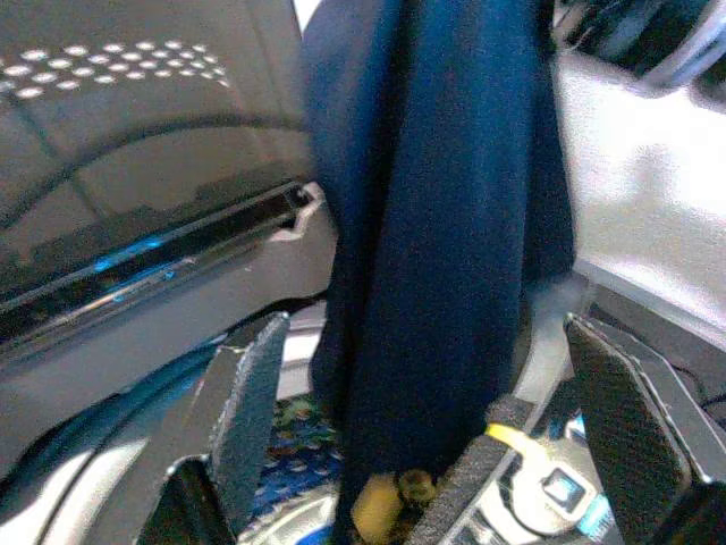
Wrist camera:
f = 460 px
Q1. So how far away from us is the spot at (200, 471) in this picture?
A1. about 6.6 cm

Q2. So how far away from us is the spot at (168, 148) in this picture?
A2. about 36.8 cm

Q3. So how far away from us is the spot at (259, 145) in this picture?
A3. about 40.9 cm

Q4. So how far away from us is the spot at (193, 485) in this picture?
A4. about 6.8 cm

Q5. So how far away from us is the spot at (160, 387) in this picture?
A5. about 39.8 cm

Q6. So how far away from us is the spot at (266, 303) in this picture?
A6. about 42.0 cm

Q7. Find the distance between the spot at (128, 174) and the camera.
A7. about 35.5 cm

